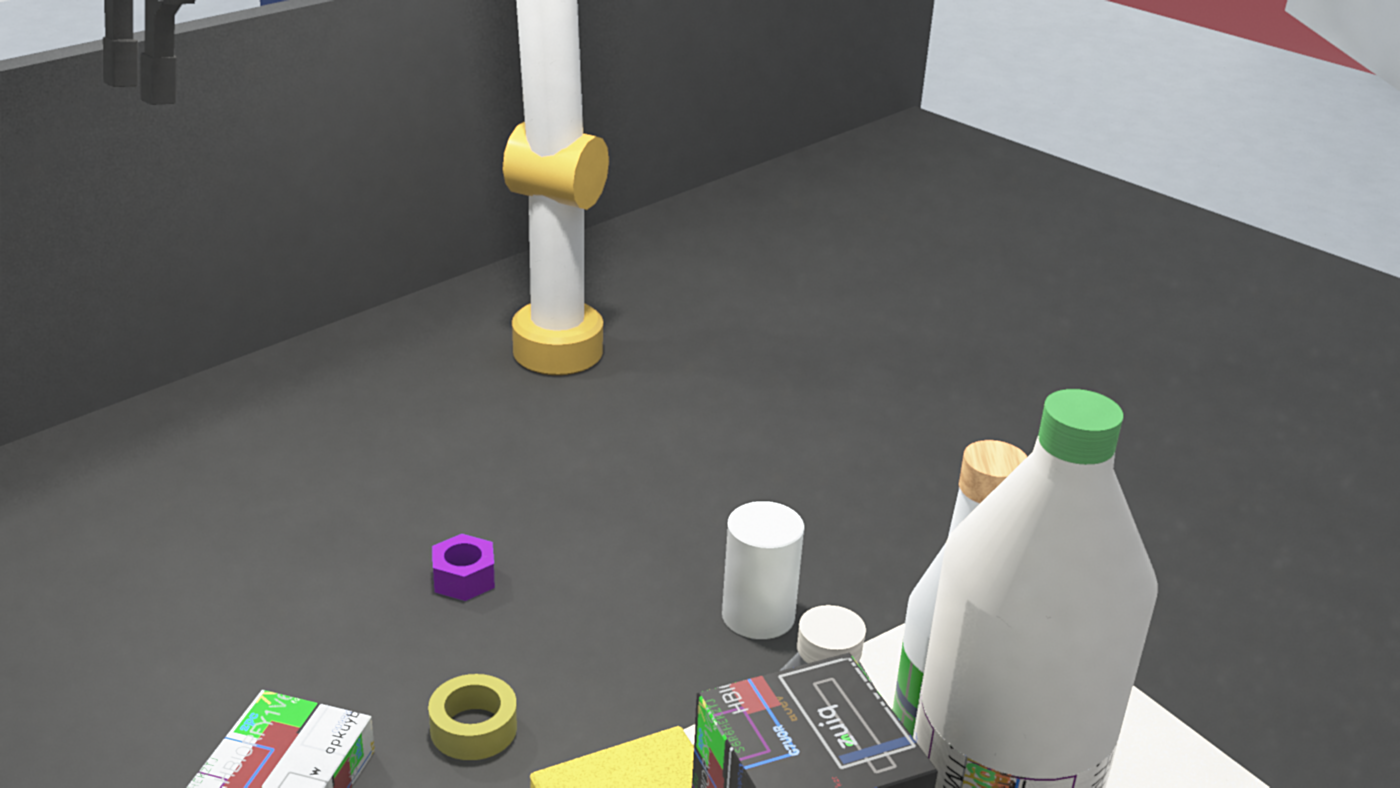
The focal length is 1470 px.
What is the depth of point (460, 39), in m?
1.21
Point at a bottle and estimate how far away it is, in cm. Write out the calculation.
Position in the image: (1040, 616)
Edges: (940, 577), (1152, 612)
Size in pixels = √((1152 - 940)² + (612 - 577)²) = 215 px
Physical size ≈ 8.5 cm
Depth = focal length · physical size / size in pixels = 1470 · 8.5 / 215 = 58.1 cm
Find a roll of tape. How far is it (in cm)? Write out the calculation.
Position in the image: (478, 734)
Edges: (429, 717), (516, 717)
Size in pixels = 516 - 429 = 87 px
Physical size ≈ 4.8 cm
Depth = focal length · physical size / size in pixels = 1470 · 4.8 / 87 = 81.1 cm
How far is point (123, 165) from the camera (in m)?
1.04
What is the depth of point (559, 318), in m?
1.16
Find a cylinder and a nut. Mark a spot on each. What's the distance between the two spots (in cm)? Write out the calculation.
Cylinder: pixel (762, 569), depth ≈ 88.8 cm
Nut: pixel (463, 567), depth ≈ 93.4 cm
Gap in the image plane ≈ 18.8 cm
Depth gap = 93.4 - 88.8 = 4.6 cm
Total distance = √(gap in the image plane² + depth gap²) = √(18.8² + 4.6²) = 19.4 cm
